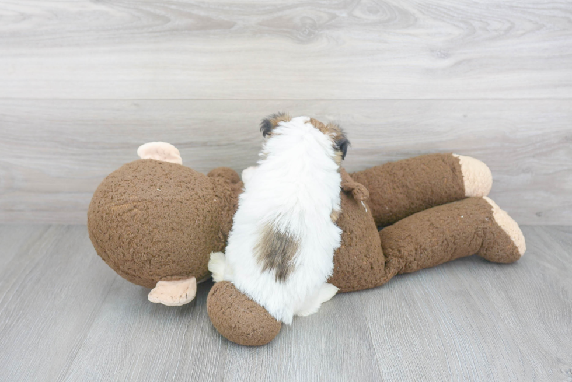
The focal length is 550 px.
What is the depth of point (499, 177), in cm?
87.6
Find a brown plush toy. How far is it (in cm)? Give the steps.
Position in the image: (199, 216)
Endpoints: (91, 237), (511, 219)
Size in pixels = √((511 - 91)² + (237 - 219)²) = 420 px
True size ≈ 54.5 cm
Distance from the camera = focal length · true size / size in pixels = 550 · 54.5 / 420 = 71.4 cm
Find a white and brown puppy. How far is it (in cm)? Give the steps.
Position in the image: (288, 218)
Endpoints: (270, 313), (307, 117)
Size in pixels = √((307 - 270)² + (313 - 117)²) = 199 px
True size ≈ 23.4 cm
Distance from the camera = focal length · true size / size in pixels = 550 · 23.4 / 199 = 64.7 cm
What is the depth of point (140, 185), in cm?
67.9
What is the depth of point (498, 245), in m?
0.771
